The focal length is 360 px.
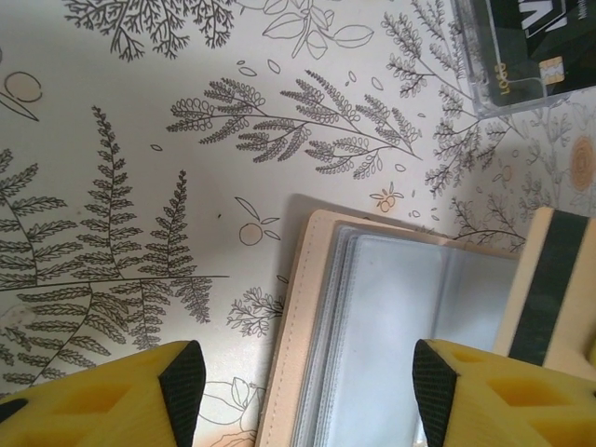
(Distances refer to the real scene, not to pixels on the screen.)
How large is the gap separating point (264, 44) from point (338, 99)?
34mm

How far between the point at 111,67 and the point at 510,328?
167 mm

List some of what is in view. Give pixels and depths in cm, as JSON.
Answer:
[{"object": "striped card", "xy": [549, 279], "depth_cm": 14.0}]

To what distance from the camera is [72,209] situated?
97mm

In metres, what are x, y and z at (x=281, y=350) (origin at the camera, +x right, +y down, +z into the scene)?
(-0.007, 0.046, 0.131)

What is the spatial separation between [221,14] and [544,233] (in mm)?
143

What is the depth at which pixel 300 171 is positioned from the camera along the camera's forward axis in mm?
134

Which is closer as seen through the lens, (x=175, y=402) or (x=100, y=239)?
(x=175, y=402)

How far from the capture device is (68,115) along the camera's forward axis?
95 mm

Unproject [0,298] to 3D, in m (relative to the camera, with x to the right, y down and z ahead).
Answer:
(-0.076, 0.019, 0.091)

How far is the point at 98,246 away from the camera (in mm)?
101

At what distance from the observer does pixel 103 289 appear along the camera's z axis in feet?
0.34

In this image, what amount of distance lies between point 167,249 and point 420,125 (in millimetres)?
122

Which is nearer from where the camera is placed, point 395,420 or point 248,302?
point 248,302

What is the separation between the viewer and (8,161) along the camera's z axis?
0.09m

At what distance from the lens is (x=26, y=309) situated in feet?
0.31

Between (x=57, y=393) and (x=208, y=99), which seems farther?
(x=208, y=99)

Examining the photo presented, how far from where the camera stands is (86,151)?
0.10 m
